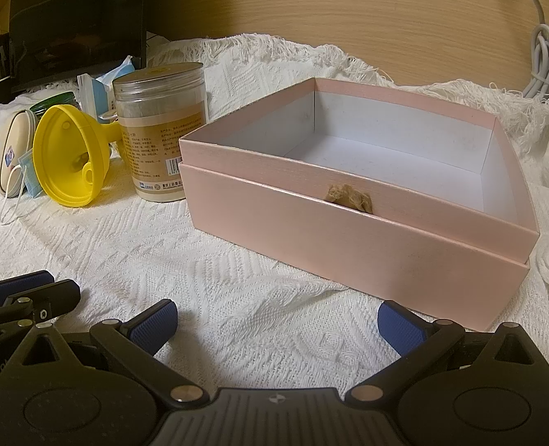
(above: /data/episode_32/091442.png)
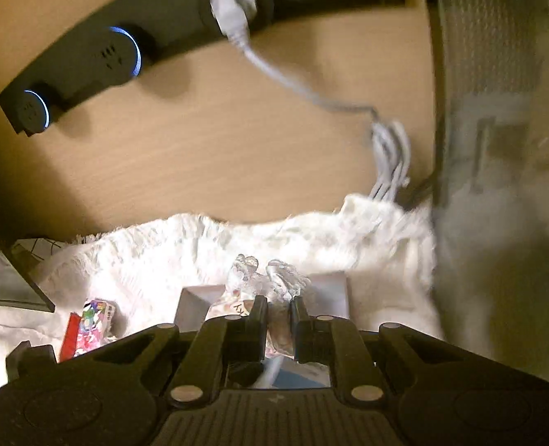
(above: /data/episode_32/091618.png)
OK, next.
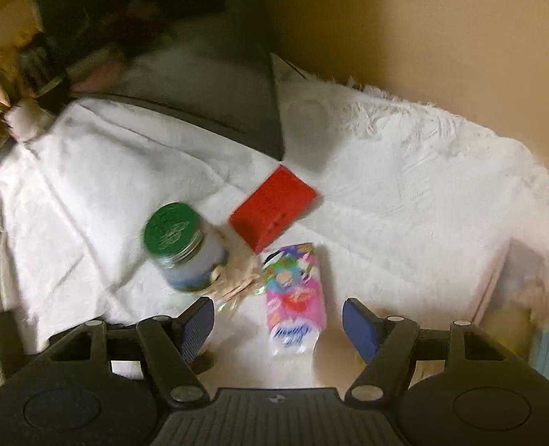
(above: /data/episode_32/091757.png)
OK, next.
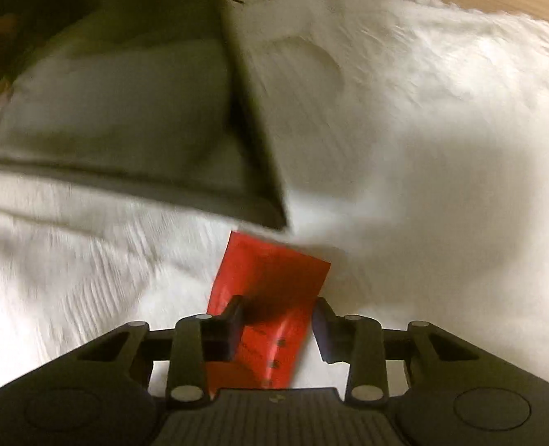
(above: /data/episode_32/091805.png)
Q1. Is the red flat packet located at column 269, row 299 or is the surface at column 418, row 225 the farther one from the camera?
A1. surface at column 418, row 225

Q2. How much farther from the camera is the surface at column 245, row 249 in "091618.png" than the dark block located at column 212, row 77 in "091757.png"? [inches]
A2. 4.0

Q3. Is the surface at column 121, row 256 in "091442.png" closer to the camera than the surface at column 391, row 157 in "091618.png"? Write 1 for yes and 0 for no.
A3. 1

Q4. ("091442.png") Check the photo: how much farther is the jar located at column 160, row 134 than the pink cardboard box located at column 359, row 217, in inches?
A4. 2.8

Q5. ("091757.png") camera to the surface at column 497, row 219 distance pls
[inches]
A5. 10.4

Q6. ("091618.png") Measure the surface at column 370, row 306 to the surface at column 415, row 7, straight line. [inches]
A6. 12.0

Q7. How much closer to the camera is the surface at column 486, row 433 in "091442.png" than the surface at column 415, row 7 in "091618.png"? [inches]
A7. 6.7

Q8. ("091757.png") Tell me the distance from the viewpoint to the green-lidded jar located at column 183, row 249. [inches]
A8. 10.8

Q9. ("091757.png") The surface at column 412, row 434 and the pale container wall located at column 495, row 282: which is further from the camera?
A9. pale container wall located at column 495, row 282

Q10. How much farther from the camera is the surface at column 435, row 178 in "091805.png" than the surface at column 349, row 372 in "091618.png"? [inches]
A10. 3.2

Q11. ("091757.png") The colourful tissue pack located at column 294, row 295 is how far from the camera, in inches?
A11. 10.9

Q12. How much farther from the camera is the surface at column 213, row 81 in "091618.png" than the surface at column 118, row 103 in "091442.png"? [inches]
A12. 3.2

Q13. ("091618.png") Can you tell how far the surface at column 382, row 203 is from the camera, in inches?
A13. 12.2

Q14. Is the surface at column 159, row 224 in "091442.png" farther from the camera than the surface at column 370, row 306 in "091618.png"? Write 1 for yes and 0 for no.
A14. 0

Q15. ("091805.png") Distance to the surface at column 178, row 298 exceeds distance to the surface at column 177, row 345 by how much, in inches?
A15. 4.4

